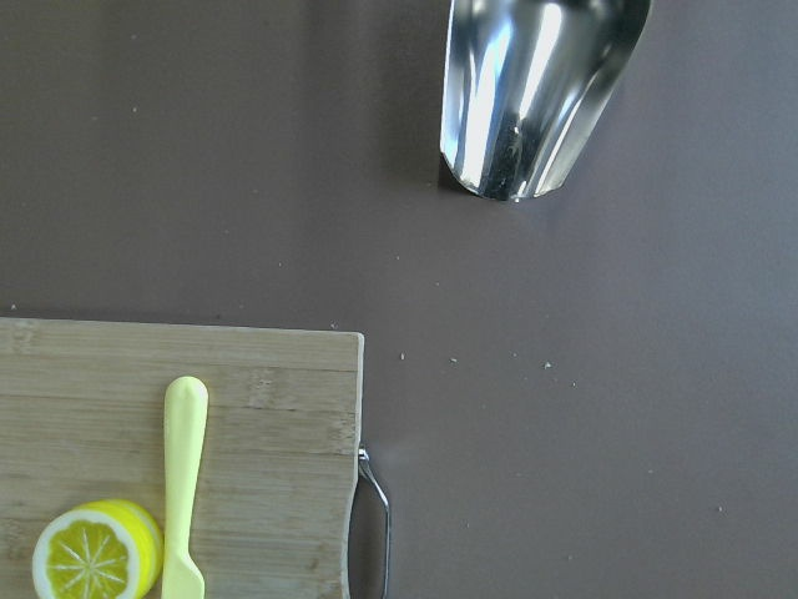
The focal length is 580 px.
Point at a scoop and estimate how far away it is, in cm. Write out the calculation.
Pixel: (533, 65)
Edges: (444, 91), (606, 101)
Apparent size = sqrt((606 - 444)**2 + (101 - 91)**2) = 162 px
Actual size ~ 8.4 cm
Distance = focal length * actual size / apparent size = 580 * 8.4 / 162 = 30.1 cm
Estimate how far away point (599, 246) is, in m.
0.32
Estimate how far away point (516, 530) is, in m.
0.32
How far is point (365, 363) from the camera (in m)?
0.33
